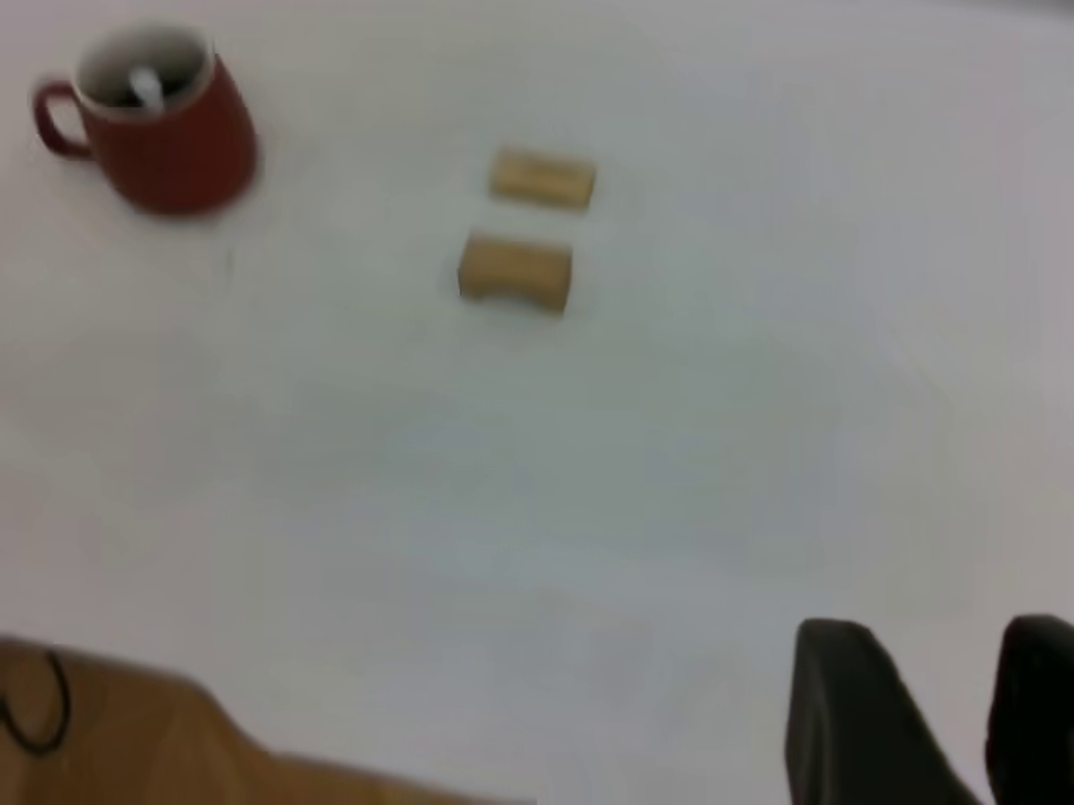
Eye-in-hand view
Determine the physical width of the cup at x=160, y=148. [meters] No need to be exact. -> about 0.09 meters
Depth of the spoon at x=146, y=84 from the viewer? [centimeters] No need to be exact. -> about 60 centimeters
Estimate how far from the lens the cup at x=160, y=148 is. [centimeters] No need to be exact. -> about 58 centimeters
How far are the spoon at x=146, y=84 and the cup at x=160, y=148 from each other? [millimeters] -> about 49 millimeters
